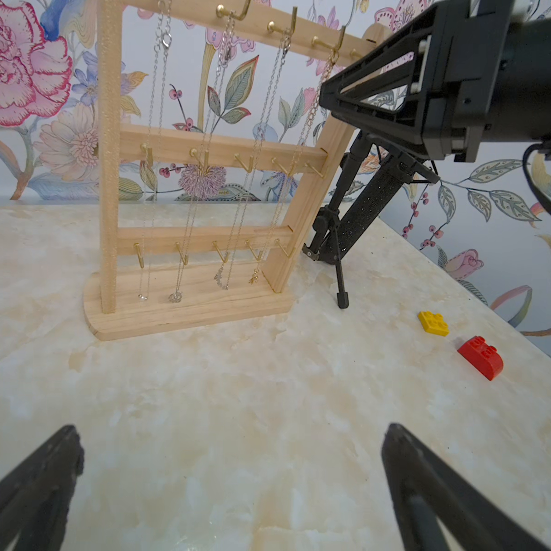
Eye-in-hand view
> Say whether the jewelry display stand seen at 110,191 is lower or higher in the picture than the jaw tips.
higher
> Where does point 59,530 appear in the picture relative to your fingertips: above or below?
below
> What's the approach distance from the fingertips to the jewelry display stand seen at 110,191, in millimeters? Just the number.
172
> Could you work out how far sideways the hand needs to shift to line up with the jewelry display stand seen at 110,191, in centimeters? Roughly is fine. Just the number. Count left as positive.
9
